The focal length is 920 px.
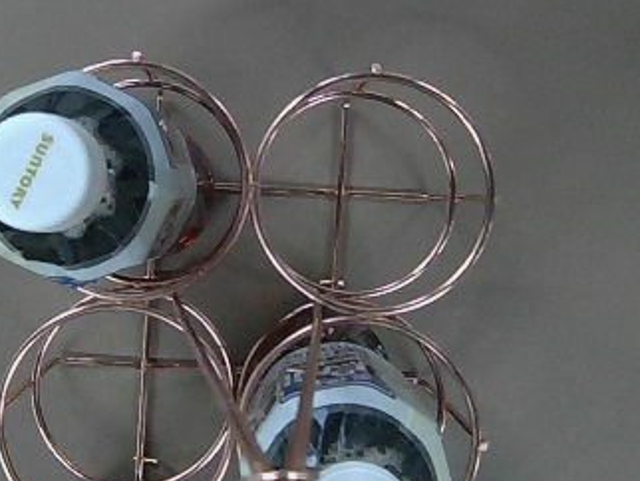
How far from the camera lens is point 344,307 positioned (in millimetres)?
431

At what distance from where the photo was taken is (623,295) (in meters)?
0.452

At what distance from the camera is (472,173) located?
44.4 centimetres

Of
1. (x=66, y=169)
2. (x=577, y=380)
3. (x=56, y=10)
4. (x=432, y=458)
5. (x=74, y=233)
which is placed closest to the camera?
(x=66, y=169)

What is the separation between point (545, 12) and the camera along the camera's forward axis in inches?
17.43

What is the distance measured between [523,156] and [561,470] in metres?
0.148

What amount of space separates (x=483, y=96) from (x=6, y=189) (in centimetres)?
27.1

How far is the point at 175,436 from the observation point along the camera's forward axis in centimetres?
43.9

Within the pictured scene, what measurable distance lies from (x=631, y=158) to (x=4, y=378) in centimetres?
31.2

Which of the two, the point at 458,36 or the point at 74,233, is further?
the point at 458,36

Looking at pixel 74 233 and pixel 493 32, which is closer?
pixel 74 233

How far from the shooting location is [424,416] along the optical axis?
28.7 cm

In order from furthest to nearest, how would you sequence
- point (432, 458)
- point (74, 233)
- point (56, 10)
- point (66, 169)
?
point (56, 10) → point (432, 458) → point (74, 233) → point (66, 169)

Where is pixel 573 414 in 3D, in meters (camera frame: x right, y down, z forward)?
(0.117, 0.081, 0.453)

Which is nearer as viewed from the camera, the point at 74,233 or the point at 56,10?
the point at 74,233

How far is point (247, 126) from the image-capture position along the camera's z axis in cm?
43.4

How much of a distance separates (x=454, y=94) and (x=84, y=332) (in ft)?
0.681

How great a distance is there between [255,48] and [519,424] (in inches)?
8.48

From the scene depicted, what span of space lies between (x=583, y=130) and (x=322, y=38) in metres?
0.129

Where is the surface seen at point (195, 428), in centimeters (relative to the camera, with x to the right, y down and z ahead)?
(-5.9, 8.9, 43.9)

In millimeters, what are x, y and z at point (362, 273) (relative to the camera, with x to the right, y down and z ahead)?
(20, 15, 442)

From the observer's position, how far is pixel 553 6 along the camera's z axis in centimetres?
44.3

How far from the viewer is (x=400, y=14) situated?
17.21 inches
